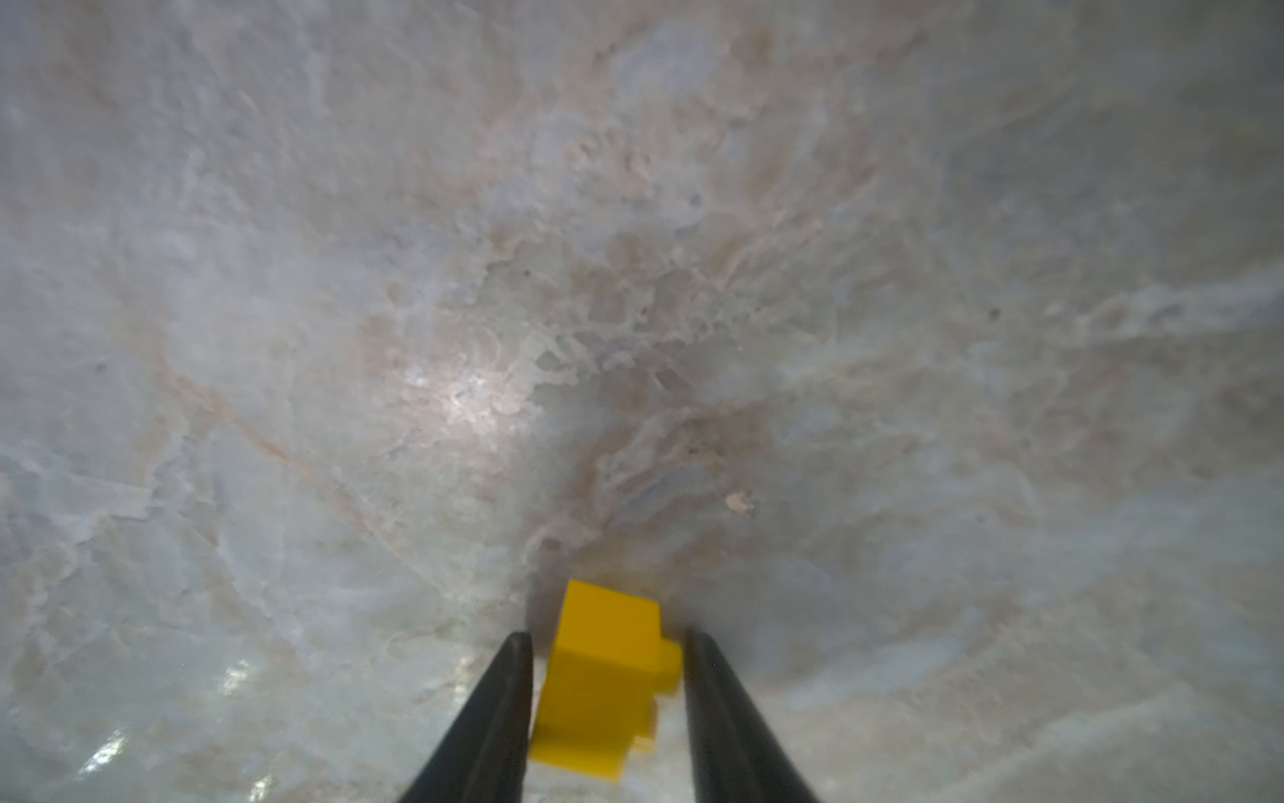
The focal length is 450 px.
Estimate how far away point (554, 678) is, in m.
0.085
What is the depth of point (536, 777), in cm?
11.7
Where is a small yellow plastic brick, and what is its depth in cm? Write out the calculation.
Pixel: (612, 662)
Endpoints: (547, 668), (653, 695)
Size in the image = sqrt((653 - 547)**2 + (695 - 668)**2) = 109 px
Real size ~ 2.0 cm
Distance from the camera = focal length * real size / size in the image = 450 * 2.0 / 109 = 8.3 cm
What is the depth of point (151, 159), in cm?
6.9
